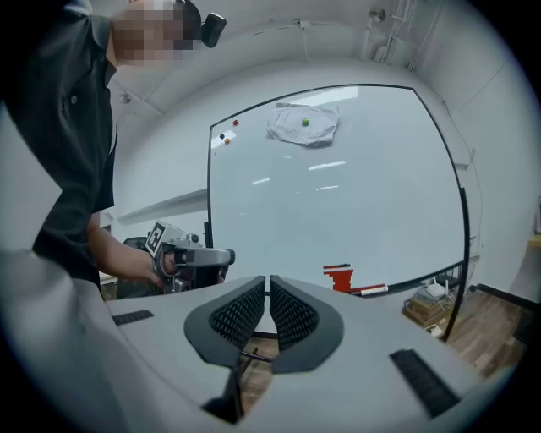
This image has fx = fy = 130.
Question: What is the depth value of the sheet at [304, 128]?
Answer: The depth is 46.2 centimeters.

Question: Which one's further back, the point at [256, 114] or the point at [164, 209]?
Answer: The point at [164, 209] is further away.

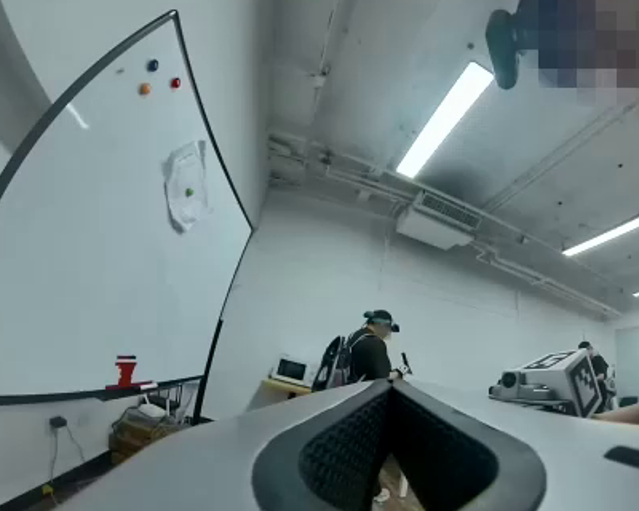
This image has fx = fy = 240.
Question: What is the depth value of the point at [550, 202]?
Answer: The depth is 211.5 centimeters.

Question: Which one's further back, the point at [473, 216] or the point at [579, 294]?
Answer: The point at [579, 294] is further away.

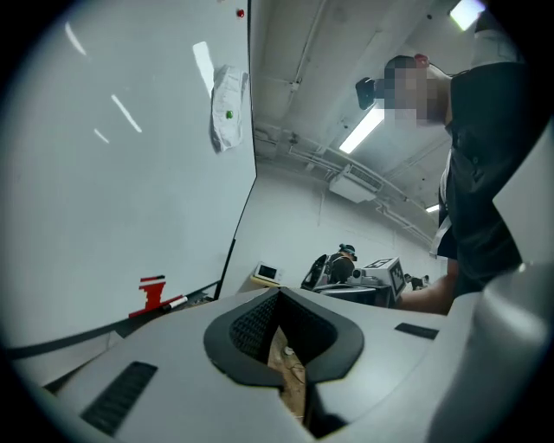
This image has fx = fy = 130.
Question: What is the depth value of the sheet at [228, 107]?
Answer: The depth is 35.5 centimeters.

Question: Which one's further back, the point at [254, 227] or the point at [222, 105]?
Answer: The point at [254, 227] is further away.

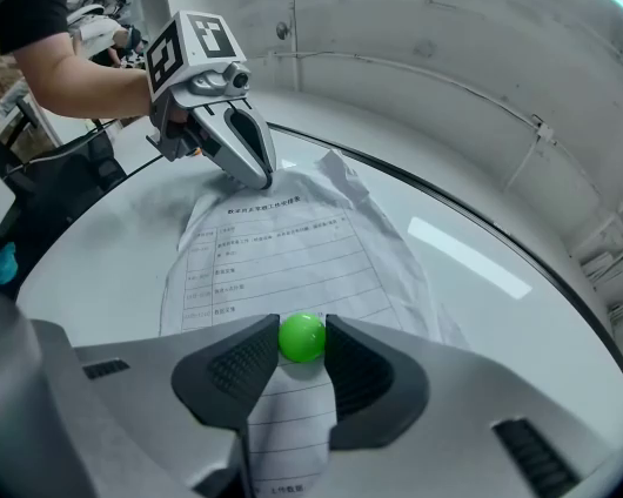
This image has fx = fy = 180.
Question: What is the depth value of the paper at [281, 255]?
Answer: The depth is 14.2 centimeters.

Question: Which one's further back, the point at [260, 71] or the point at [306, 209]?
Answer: The point at [260, 71] is further away.

